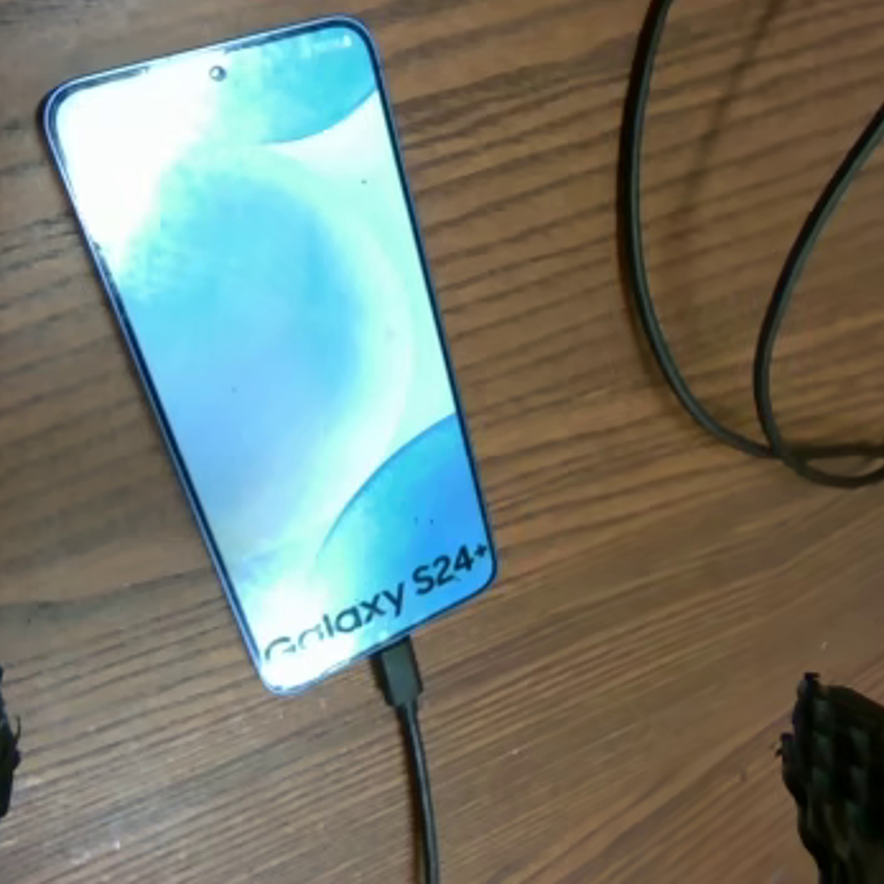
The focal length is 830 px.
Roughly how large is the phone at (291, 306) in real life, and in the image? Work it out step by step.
Real size ≈ 15.6 cm
Endpoints: (195, 51), (412, 628)
Apparent size = √((412 - 195)² + (628 - 51)²) = 616 px
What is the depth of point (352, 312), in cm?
20.3
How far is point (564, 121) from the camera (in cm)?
22.8
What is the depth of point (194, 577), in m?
0.212
